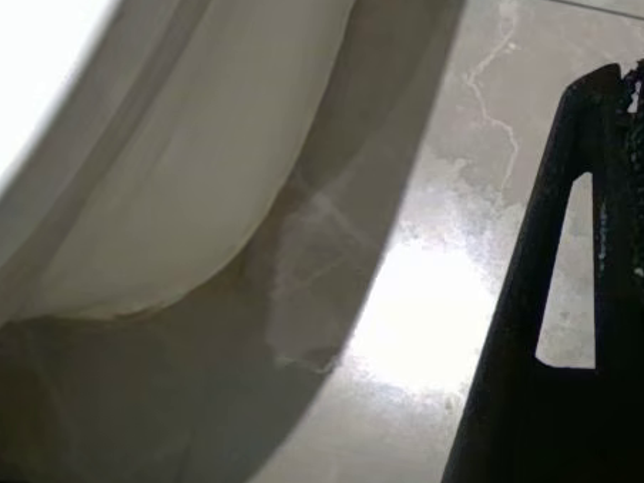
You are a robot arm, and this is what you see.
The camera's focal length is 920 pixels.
distance from camera to the point at (144,432)?
a. 224 centimetres b. 126 centimetres c. 70 centimetres d. 39 centimetres
c
How far apart are the point at (307,218) and the point at (211,288) in real space, point to point?
a. 8 centimetres b. 13 centimetres
a
Camera-to-point at (114,386) range?
a. 113 centimetres b. 71 centimetres
b
